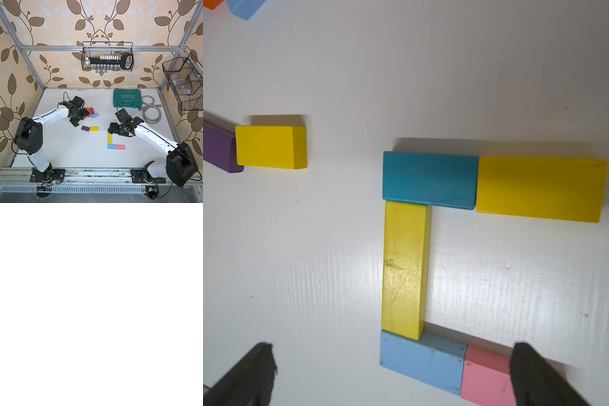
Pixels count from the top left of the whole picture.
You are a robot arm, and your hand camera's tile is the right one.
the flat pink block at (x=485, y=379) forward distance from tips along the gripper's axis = 4.8 centimeters
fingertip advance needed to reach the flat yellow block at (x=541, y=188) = 7.3 centimeters
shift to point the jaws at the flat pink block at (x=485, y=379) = Right by 6.1 centimeters; down by 8.0 centimeters
